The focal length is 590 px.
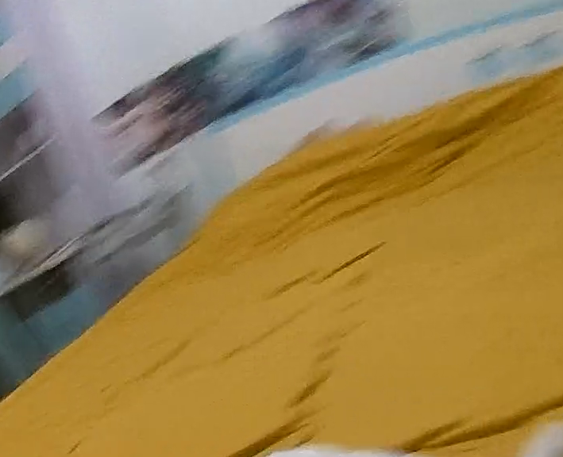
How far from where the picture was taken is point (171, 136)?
94.22 inches

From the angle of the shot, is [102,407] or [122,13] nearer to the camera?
[102,407]

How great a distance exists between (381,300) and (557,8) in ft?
4.645

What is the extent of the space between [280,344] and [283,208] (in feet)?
3.045

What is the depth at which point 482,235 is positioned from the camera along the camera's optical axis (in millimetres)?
952

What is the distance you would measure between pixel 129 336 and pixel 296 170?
0.823 metres

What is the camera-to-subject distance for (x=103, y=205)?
2.468 m

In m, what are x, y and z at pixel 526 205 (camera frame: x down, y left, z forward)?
(-0.050, -0.432, 1.014)

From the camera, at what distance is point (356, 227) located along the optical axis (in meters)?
1.446

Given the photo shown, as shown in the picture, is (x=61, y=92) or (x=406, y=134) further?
(x=61, y=92)

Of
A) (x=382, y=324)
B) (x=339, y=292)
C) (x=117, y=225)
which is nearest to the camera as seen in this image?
(x=382, y=324)

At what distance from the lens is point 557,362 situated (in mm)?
444

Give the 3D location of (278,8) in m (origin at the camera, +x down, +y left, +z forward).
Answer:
(-0.812, 0.037, 2.113)

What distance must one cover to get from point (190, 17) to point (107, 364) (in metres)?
1.576

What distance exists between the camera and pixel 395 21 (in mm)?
1958

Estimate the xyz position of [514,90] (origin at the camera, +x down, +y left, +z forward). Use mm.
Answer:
(-419, -649, 1610)

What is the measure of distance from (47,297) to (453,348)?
6.838 feet

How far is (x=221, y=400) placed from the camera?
705 millimetres

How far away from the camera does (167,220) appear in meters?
2.244

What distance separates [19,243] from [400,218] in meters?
1.550

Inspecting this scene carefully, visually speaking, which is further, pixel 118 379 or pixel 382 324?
pixel 118 379

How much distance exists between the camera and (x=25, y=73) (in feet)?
7.411

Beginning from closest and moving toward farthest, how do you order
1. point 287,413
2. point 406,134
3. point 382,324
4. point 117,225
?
point 287,413
point 382,324
point 406,134
point 117,225
